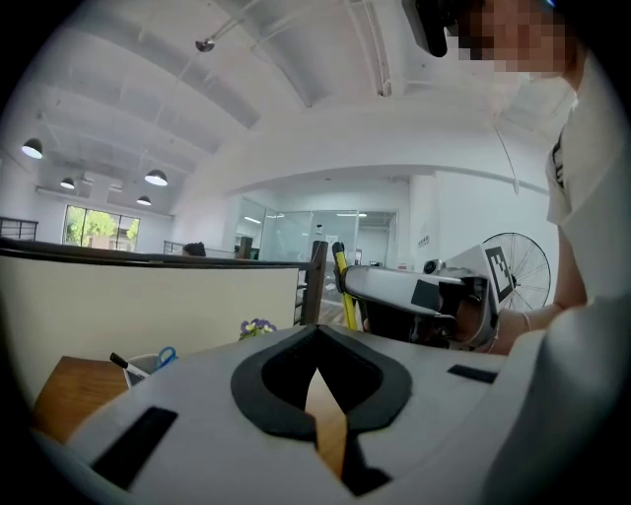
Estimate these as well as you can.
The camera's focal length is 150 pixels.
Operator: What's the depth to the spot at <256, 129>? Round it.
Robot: 2.43 meters.
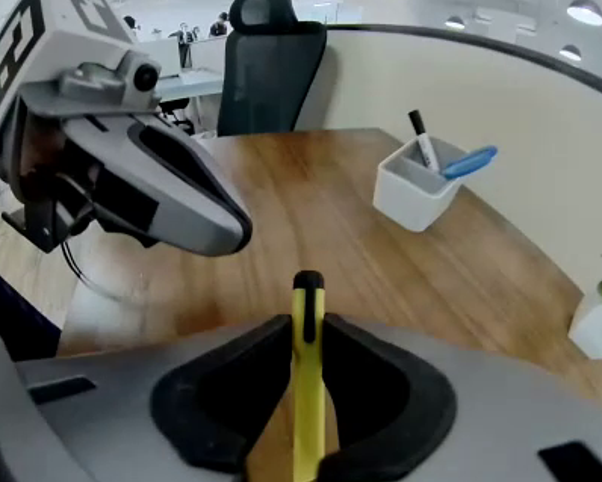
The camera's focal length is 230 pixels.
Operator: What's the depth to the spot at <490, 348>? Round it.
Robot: 0.17 meters.
